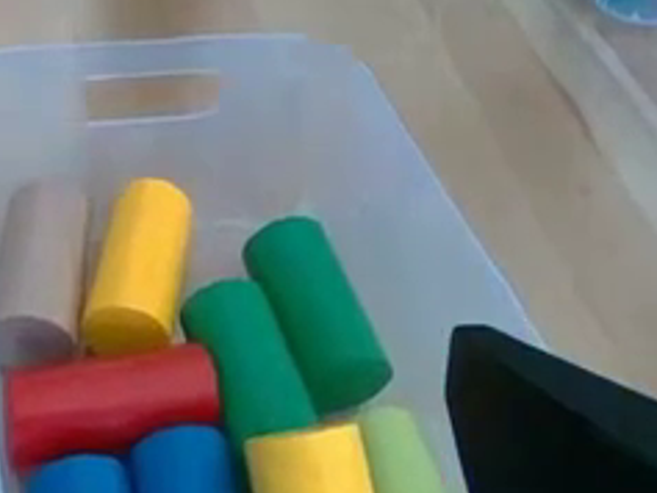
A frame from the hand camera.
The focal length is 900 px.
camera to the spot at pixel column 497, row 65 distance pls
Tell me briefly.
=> About 47.6 cm.
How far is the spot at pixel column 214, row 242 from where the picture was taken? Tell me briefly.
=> I'd estimate 34.0 cm.
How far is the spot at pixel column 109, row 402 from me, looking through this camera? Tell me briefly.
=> Approximately 25.1 cm.
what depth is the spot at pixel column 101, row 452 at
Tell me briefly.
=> I'd estimate 24.9 cm.
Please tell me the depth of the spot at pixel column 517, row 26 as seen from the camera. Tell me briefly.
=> Depth: 50.8 cm.
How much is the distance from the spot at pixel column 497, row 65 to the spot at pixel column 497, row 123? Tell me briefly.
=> Somewhere around 4.8 cm.
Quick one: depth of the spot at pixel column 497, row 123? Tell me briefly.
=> Roughly 44.2 cm.
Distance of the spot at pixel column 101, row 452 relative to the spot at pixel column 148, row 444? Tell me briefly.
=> The distance is about 1.6 cm.
